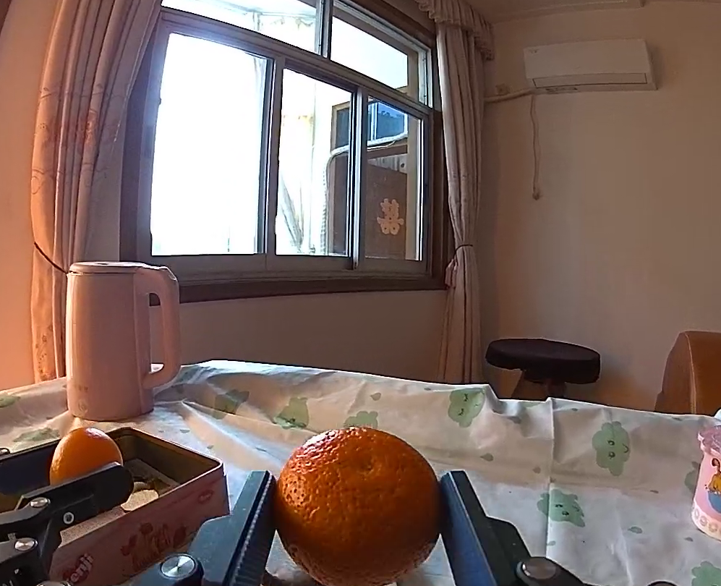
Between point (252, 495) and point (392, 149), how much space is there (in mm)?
2436

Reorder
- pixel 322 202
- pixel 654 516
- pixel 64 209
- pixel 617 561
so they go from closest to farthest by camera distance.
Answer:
pixel 617 561, pixel 654 516, pixel 64 209, pixel 322 202

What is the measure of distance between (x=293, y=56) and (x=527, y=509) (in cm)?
189.4

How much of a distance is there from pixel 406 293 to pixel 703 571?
6.908 feet

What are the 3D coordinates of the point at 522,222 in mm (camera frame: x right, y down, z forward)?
(979, -453, 2570)

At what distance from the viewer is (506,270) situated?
2.64 metres

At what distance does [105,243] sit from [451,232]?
188.2cm

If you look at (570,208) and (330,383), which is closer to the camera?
(330,383)

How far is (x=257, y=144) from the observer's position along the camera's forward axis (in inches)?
67.13

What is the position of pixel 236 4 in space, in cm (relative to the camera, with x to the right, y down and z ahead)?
(-51.2, -126.5, 156.6)

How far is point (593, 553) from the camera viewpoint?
26.2cm

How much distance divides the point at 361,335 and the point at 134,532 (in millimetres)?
1830

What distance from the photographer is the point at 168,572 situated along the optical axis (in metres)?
0.06

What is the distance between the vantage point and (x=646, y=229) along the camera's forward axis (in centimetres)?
206.9

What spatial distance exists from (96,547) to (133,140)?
131.8 cm

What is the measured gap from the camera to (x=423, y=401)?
0.51 m

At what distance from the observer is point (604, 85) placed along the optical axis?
2163 millimetres

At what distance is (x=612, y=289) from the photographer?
2.21m

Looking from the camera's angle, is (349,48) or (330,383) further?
(349,48)

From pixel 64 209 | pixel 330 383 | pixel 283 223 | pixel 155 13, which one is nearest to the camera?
pixel 330 383

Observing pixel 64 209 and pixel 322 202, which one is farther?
pixel 322 202

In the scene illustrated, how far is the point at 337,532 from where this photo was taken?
9.1cm

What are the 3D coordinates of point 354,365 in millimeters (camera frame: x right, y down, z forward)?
(-26, 334, 2026)
